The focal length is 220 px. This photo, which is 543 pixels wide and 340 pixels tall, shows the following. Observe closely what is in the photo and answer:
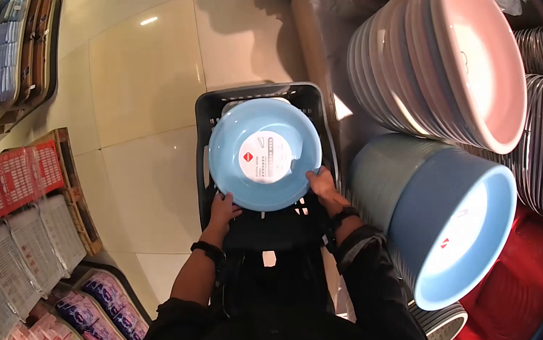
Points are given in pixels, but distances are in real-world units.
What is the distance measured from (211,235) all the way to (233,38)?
3.169 ft

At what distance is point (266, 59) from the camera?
1022 mm

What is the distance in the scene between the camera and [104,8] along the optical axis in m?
0.845

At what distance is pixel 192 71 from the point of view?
1007 mm

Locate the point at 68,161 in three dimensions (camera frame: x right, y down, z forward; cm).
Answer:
(-140.6, -6.2, 104.9)

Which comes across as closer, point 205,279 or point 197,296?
point 197,296

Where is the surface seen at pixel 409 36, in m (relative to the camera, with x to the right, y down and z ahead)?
(0.247, -0.224, 0.271)

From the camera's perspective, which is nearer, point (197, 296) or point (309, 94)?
point (197, 296)

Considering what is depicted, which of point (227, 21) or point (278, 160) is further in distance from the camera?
point (227, 21)

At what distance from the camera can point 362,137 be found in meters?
0.682

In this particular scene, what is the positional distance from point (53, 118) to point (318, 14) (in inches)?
70.23

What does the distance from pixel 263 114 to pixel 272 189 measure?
0.797ft

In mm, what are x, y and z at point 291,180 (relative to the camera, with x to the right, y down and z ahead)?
(67, 33, 716)

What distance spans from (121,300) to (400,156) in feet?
6.313

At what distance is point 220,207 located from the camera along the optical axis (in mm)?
541

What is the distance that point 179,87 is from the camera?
3.358 feet

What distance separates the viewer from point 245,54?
1.006 metres

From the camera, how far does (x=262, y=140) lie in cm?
72.3

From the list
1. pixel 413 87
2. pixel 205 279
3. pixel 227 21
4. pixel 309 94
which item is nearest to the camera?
pixel 413 87

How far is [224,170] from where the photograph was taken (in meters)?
0.654

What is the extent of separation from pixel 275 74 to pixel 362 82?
0.629 metres

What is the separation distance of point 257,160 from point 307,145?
16.9 cm

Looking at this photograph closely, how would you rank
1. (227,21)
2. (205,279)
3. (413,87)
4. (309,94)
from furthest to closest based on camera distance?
(227,21), (309,94), (205,279), (413,87)
